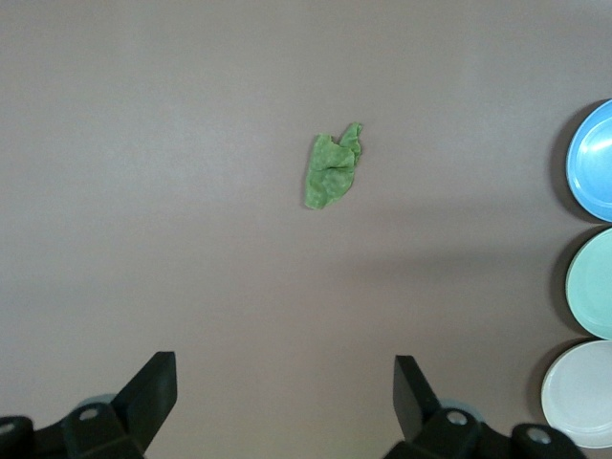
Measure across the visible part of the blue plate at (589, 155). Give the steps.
True size ≈ 14.8 cm
Edge pixels: (589, 115), (589, 211)
Apparent size = 211 - 115 = 96 px
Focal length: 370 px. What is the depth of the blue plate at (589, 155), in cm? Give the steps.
Distance from the camera = focal length * true size / apparent size = 370 * 14.8 / 96 = 57.0 cm
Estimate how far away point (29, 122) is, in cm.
58.6
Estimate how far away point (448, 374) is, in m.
0.644
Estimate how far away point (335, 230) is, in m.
0.610
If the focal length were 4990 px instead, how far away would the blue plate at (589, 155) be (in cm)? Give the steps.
Distance from the camera = focal length * true size / apparent size = 4990 * 14.8 / 96 = 769.3 cm
